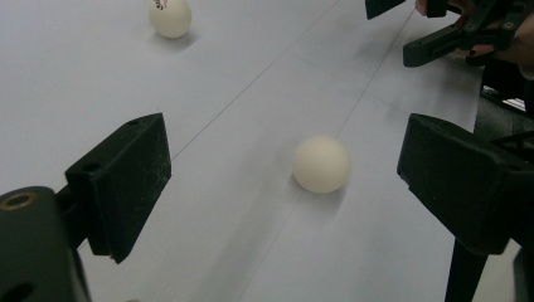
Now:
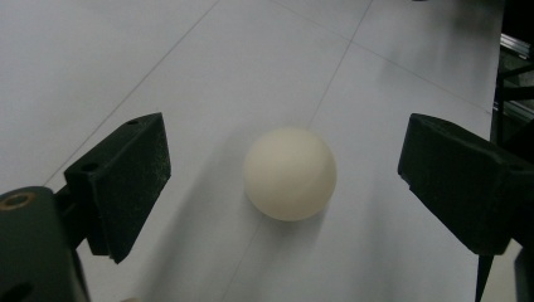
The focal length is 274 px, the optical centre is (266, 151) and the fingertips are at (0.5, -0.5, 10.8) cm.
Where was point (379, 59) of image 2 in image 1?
[385, 105]
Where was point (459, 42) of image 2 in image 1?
[446, 97]
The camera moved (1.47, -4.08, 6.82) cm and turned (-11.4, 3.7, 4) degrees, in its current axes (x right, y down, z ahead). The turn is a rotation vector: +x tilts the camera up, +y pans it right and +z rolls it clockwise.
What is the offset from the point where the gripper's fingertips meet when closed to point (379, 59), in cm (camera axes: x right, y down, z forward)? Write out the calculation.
In image 1: (385, 105)
Lens distortion: small
Corrected for the turn = (385, 105) rotated by (11.4, -3.7, -4) degrees = (365, 40)
Disparity in y = 40 − 59 = -19 px
Pixels from centre = 40 − 151 = -111 px
Depth = (focal length × move down − pixels from centre × move ahead) / disparity = (274 × (-4.08) − (-111) × 6.82) / (-19) = (-1117.92 − (-757.02)) / (-19) = -360.9 / (-19) = 19.0 cm
Right of the camera = (x − centre x) × depth / focal length = (379 − 266) × 19.0 / 274 = 7.8 cm
Down from the camera = (y − centre y) × depth / focal length = (59 − 151) × 19.0 / 274 = -6.4 cm
From the fingertips = (right, down, depth) − fingertips = (7.8, -6.4, 19.0) − (0.5, -0.5, 10.8) = (7.3, -5.9, 8.2) cm
Would the fingertips close on that exact spot? no
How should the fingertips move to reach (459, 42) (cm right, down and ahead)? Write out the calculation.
In image 1: (446, 97)
Lens distortion: small
Corrected for the turn = (446, 97) rotated by (11.4, -3.7, -4) degrees = (426, 28)
Disparity in x = 426 − 459 = -33 px
Pixels from centre = 426 − 266 = 160 px
Depth = (focal length × move right − pixels from centre × move ahead) / disparity = (274 × 1.47 − 160 × 6.82) / (-33) = (402.78 − 1091.2) / (-33) = -688.42 / (-33) = 20.9 cm
Right of the camera ≈ 14.9 cm
Down from the camera ≈ -8.4 cm
From the fingertips = (right, down, depth) − fingertips = (14.9, -8.4, 20.9) − (0.5, -0.5, 10.8) = (14.4, -7.9, 10.1) cm
Would the fingertips close on that exact spot? no
